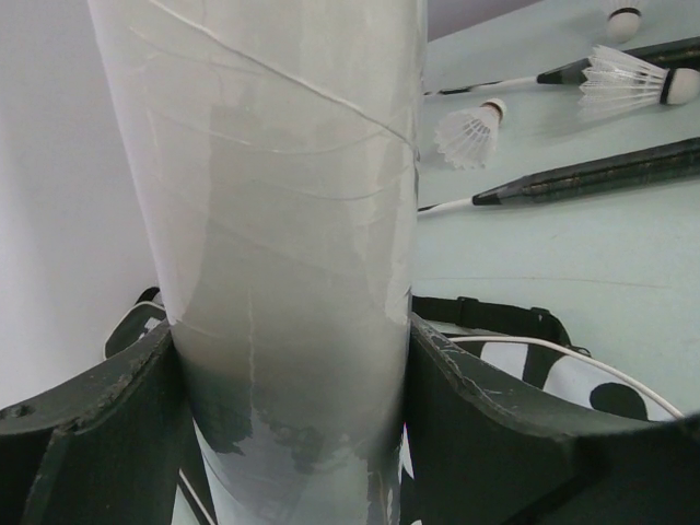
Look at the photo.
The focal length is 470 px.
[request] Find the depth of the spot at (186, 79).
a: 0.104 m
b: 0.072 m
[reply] b
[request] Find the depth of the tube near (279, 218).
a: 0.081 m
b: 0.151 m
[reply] a
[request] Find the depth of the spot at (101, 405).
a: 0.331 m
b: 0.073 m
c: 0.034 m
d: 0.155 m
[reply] b
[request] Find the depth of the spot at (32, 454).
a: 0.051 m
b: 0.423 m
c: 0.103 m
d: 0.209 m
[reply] a
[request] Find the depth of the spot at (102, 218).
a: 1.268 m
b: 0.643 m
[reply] b
